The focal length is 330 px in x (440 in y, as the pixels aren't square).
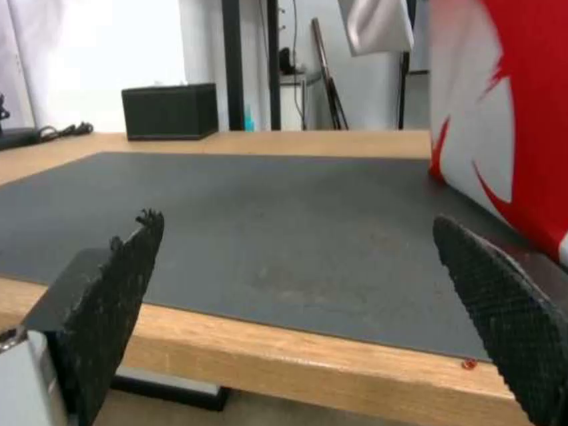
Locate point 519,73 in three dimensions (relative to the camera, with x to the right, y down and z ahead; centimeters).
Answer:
(17.9, -7.9, 25.5)

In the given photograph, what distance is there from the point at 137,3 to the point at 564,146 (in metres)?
0.939

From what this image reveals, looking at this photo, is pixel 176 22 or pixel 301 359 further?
pixel 176 22

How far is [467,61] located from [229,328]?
0.272 metres

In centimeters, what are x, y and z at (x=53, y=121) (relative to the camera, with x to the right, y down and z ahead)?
(-73.1, -21.7, 101.1)

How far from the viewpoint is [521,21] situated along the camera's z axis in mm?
244

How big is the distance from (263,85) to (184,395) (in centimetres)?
100.0

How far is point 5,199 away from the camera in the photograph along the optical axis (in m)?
0.482

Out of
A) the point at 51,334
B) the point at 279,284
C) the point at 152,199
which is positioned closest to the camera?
the point at 51,334

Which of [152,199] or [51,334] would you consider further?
[152,199]

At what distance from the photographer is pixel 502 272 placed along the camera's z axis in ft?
0.308

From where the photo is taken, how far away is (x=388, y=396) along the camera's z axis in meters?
0.207

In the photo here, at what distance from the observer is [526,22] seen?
24.2 cm

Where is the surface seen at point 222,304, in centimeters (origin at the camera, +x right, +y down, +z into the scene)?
(-4.8, 5.3, 25.5)

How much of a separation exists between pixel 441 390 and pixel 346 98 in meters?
2.884

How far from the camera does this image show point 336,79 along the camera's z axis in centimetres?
289.8

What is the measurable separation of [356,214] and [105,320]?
322 millimetres

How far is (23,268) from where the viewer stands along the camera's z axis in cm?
31.1

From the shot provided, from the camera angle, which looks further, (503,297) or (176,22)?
(176,22)

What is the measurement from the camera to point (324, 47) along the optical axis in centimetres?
284.2

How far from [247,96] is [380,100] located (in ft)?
6.285

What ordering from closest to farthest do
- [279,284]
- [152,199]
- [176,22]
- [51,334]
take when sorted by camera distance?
1. [51,334]
2. [279,284]
3. [152,199]
4. [176,22]

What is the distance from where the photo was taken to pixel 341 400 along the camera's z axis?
21.4 centimetres
